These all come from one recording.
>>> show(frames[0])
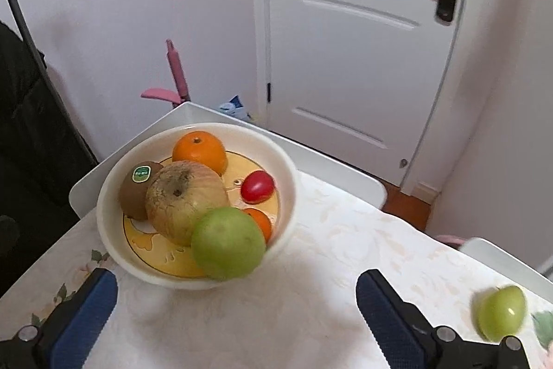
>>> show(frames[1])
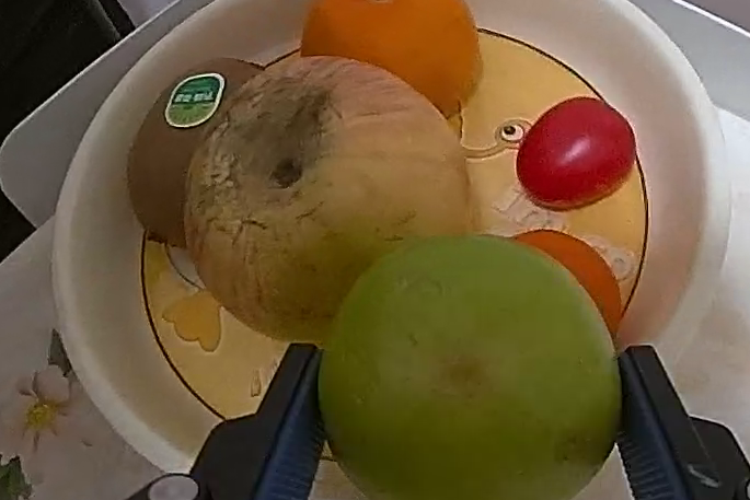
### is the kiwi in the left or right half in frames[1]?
Left.

